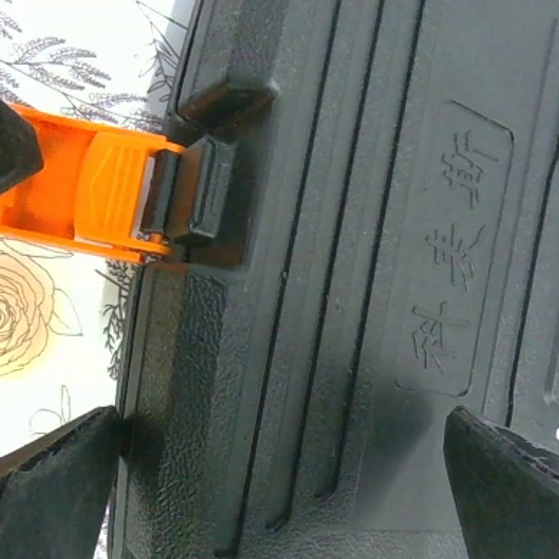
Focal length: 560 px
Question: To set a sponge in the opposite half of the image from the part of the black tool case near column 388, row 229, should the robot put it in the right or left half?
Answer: left

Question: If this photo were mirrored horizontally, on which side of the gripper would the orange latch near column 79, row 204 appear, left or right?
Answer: right

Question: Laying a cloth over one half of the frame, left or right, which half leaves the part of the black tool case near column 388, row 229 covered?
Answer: right

